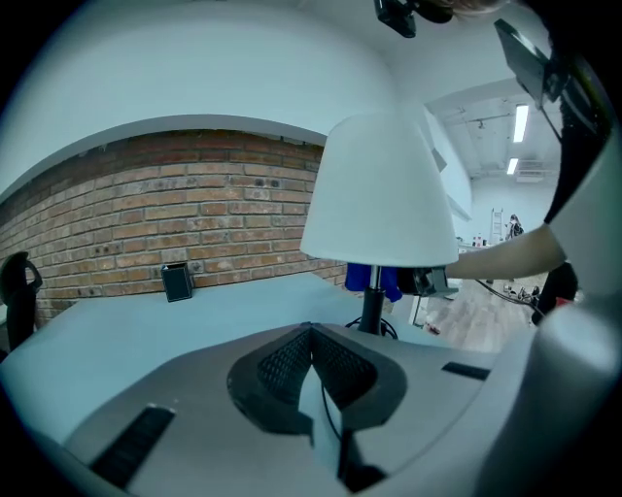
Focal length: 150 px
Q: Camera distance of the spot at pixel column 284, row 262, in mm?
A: Depth: 714 mm.
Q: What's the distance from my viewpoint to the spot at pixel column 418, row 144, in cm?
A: That's 11.3 cm.
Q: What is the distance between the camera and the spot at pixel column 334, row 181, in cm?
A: It's roughly 14.3 cm from the lens.
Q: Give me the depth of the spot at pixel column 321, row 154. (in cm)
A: I'd say 73.9 cm.
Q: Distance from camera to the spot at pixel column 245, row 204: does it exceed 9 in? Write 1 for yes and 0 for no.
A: 1
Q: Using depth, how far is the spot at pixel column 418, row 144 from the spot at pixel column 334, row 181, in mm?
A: They're about 101 mm apart.
